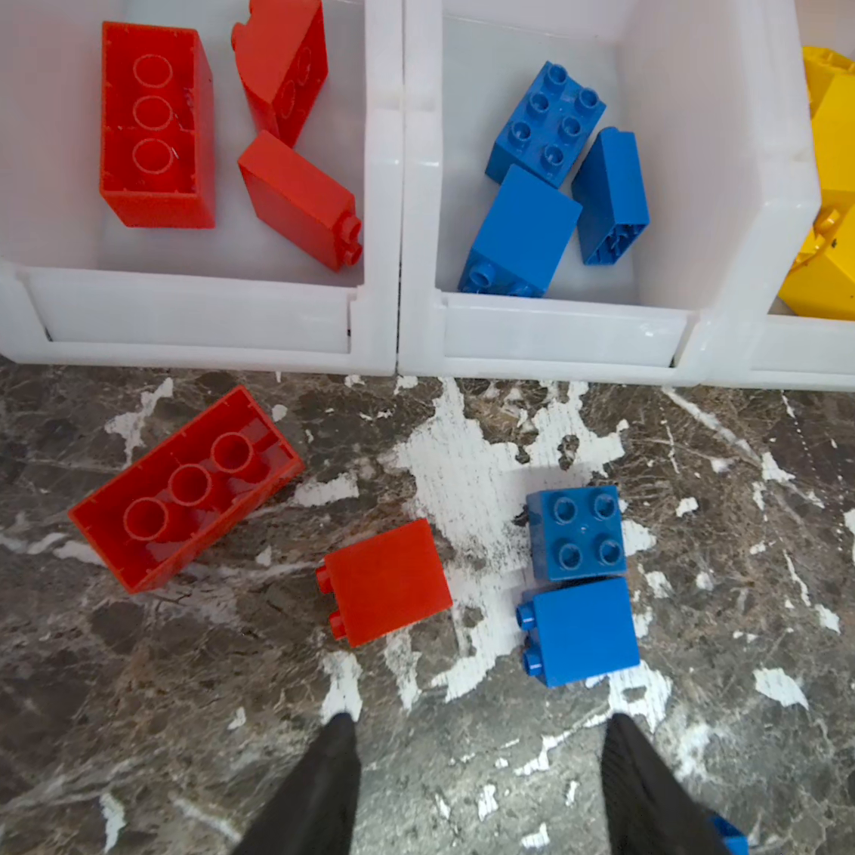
Operator: to avoid bumping into the square blue brick at <529, 224>, should the gripper go left or right?
Robot: Left.
Operator: Based on this camera view, which vertical direction (down or up) decreases the gripper's distance from the square blue brick at <529, 224>?
Robot: Up.
Operator: Would the gripper's fingertips be past the square blue brick at <529, 224> after a 8 cm push forward? Write 1 for yes and 0 for no.
Robot: 0
